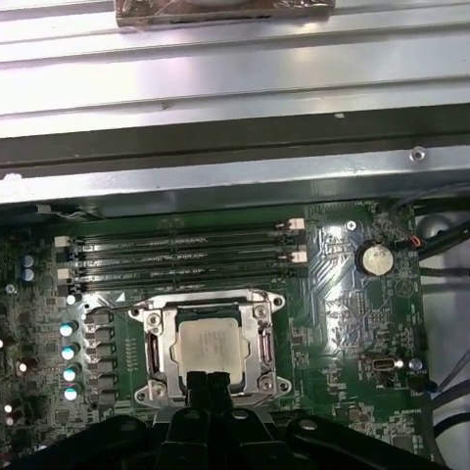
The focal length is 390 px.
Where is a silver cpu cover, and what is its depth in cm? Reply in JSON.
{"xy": [205, 332], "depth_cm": 24.8}
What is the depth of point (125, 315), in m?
0.26
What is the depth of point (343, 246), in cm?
25.6
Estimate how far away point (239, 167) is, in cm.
11.0
